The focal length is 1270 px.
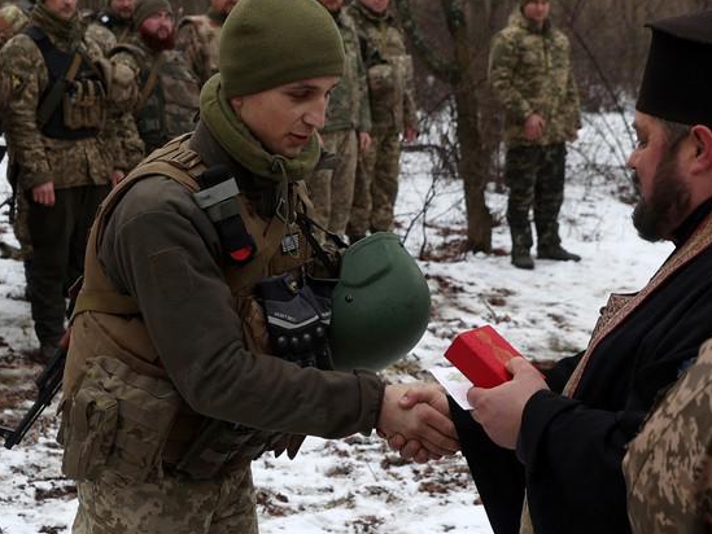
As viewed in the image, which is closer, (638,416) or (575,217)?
(638,416)

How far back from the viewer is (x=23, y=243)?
27.4ft

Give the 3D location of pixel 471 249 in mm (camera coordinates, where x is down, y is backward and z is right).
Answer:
(-149, -11788, 1042)

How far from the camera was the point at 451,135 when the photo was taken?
15584mm

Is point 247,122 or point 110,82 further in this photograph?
point 110,82

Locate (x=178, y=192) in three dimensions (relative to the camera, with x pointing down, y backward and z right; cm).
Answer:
(-15, -264, -37)

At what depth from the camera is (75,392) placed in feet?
9.17

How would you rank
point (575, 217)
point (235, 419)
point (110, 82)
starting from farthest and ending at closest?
point (575, 217) > point (110, 82) > point (235, 419)

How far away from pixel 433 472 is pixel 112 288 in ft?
13.4

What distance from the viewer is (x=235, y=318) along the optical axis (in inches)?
104

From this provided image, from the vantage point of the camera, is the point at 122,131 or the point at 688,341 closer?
the point at 688,341

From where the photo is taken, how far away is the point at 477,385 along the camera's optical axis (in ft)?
7.41

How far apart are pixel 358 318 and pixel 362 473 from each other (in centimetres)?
376

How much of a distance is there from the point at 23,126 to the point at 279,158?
520cm

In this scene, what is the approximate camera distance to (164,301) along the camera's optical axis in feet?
8.43

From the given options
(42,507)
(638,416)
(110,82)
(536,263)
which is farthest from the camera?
(536,263)

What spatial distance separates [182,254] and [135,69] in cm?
597

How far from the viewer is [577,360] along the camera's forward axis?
2530 millimetres

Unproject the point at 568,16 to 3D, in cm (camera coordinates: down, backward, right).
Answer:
(-337, -1795, 285)

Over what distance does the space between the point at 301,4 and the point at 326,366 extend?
31.0 inches

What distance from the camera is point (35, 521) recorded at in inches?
218

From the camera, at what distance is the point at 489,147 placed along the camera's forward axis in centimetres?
1389

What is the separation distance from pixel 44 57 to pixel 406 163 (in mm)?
8619
